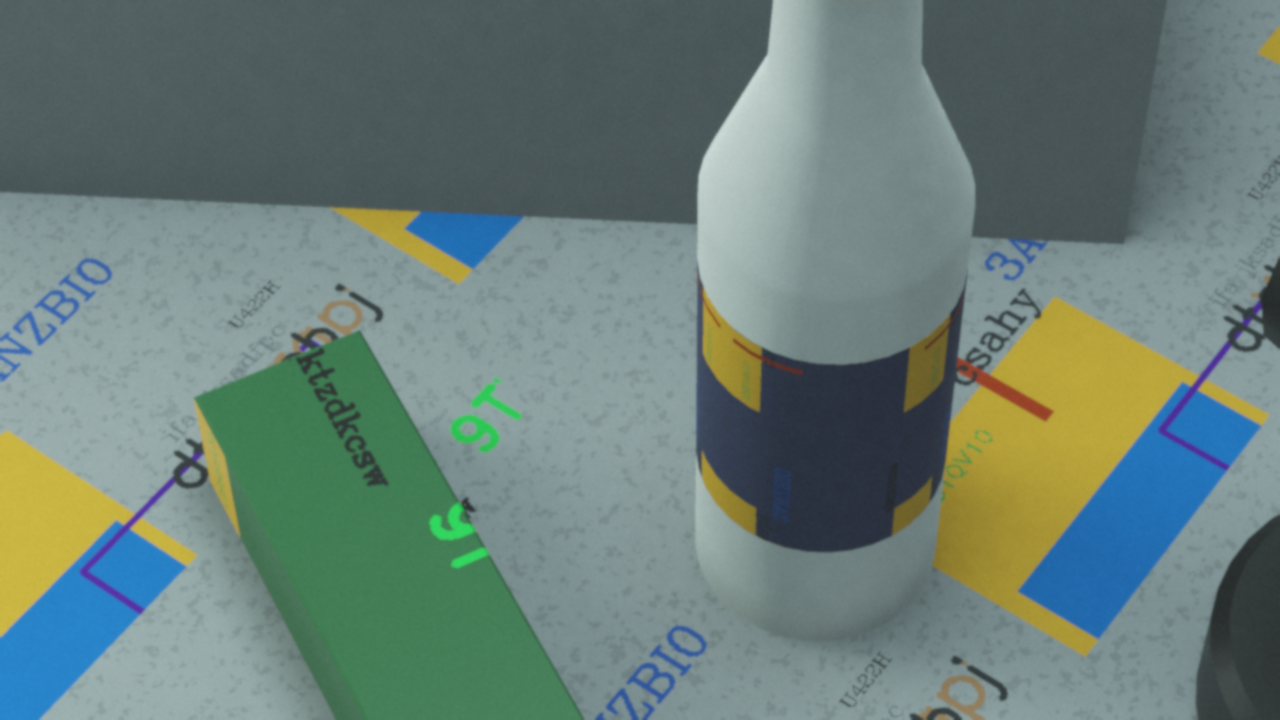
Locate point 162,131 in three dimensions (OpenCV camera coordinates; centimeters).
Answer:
(-12.6, -6.0, 86.9)

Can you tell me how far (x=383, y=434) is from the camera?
2.624 ft

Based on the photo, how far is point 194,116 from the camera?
2.832ft

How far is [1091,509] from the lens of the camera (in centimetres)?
83.1

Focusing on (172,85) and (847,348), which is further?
(172,85)

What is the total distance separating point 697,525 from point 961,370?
90mm

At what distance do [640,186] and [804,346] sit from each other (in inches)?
6.75

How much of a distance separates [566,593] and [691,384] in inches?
2.79

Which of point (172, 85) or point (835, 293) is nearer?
point (835, 293)

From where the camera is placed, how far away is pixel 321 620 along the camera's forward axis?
2.522 feet

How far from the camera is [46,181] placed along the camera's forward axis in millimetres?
889

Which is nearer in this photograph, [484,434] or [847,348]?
[847,348]

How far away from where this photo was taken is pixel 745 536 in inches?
30.81

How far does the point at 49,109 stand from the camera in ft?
2.838

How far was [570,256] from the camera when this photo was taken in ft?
2.886

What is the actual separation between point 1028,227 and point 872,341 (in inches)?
7.00

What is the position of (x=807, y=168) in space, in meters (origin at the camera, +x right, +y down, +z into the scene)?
(0.035, -0.039, 0.681)

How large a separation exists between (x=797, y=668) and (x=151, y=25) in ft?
0.753

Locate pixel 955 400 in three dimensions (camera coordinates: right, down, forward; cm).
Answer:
(8.1, 1.0, 85.1)

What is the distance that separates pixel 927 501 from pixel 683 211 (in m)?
0.136

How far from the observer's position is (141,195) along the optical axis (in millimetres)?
892
